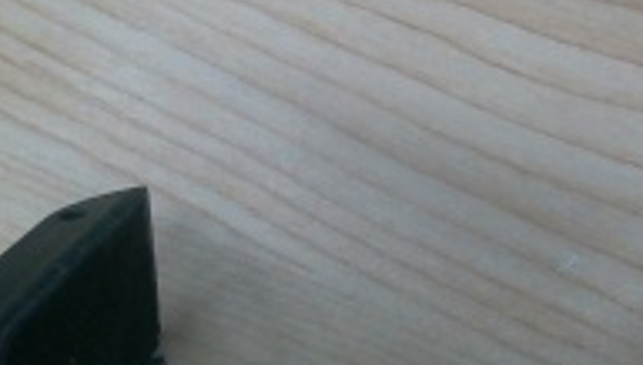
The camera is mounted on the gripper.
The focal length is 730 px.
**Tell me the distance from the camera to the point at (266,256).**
10.8 cm

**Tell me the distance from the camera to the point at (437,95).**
11.9 cm

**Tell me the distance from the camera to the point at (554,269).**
10.3 cm

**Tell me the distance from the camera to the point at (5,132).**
12.2 cm

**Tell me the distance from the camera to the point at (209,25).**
13.0 cm

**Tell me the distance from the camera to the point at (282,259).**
10.7 cm

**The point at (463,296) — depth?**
10.2 cm

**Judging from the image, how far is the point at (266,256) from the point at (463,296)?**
2.9 cm

